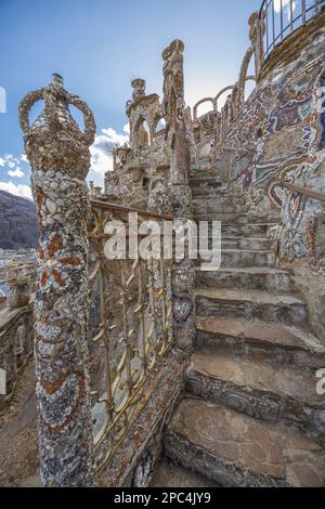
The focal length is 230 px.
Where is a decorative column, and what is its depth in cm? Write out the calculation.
Position in the image: (62, 283)
Endpoints: (55, 75), (65, 484)
Size in the image = sqrt((65 - 55)^2 + (484 - 75)^2) = 409 px
Actual size ≈ 154.6 cm
Depth = focal length * actual size / size in the image = 230 * 154.6 / 409 = 86.9 cm
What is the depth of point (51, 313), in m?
0.853
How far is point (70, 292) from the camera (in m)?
0.878
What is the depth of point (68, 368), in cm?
87.0
